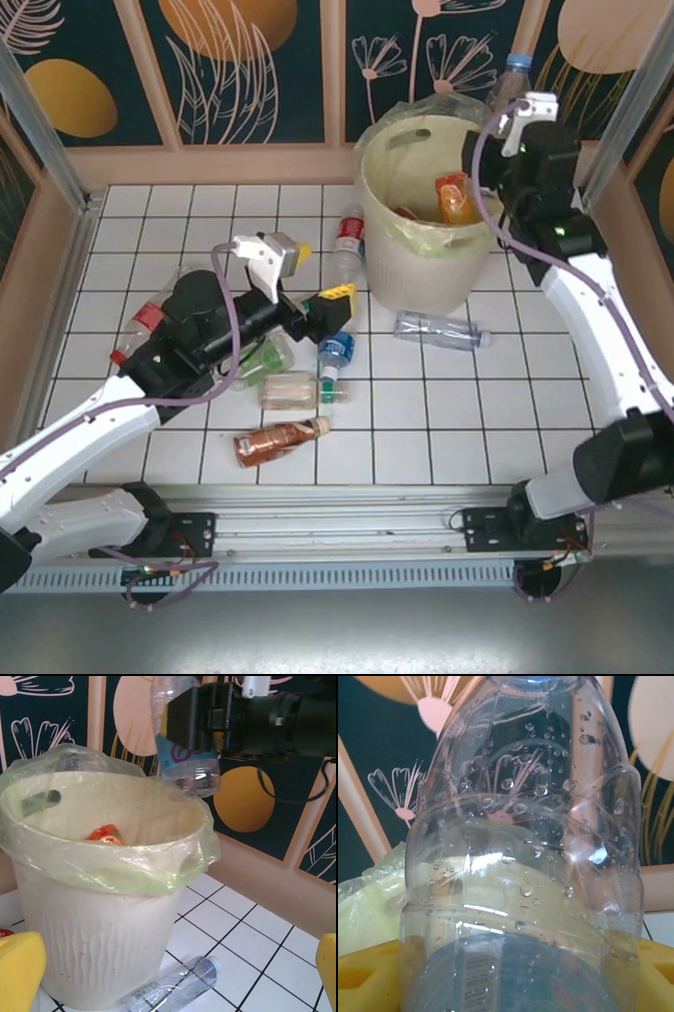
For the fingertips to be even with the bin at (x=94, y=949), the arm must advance 17.7 cm.
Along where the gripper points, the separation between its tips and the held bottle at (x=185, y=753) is 25.8 cm.
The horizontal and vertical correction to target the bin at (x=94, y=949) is 10.4 cm to the left and 19.2 cm down.
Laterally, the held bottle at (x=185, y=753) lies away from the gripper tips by 0.7 cm to the right.
